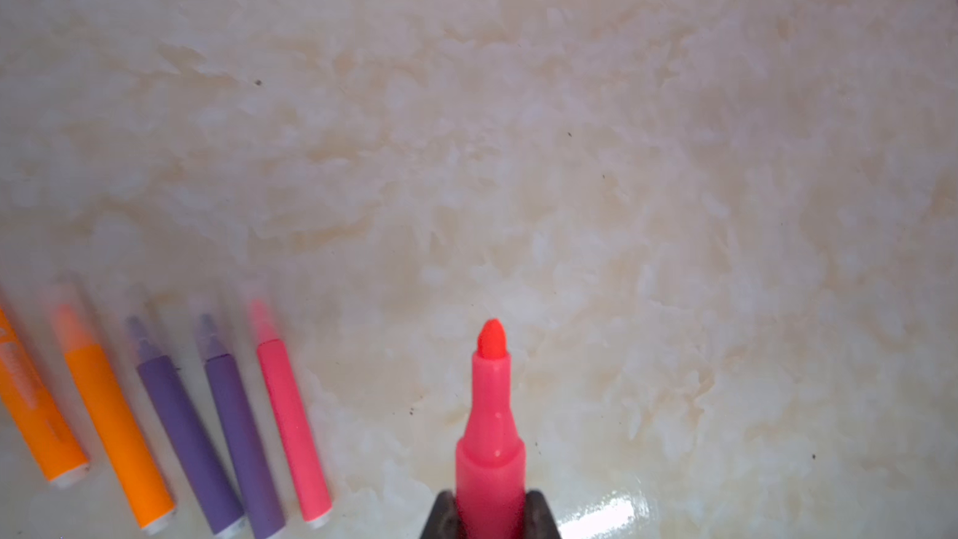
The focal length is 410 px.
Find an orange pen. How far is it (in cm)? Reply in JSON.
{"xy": [86, 360], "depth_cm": 21.4}
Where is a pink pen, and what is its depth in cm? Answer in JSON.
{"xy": [308, 477], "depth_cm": 22.8}
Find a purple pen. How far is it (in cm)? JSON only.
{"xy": [251, 465], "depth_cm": 22.3}
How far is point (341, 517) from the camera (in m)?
0.237
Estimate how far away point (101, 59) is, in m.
0.252
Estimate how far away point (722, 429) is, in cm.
29.6
